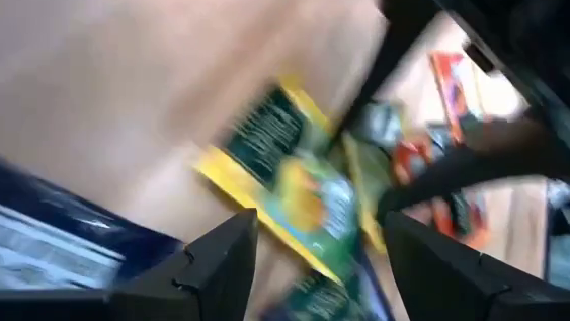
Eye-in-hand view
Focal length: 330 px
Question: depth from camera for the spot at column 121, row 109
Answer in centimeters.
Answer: The spot at column 121, row 109 sits about 10.6 centimeters away.

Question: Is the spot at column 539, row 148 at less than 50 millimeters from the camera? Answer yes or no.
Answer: no

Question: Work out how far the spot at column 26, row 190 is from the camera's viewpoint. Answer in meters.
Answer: Around 0.086 meters.

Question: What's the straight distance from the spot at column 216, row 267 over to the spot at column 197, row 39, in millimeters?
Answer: About 93 millimeters apart.

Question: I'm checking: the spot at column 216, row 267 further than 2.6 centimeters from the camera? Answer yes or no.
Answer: yes

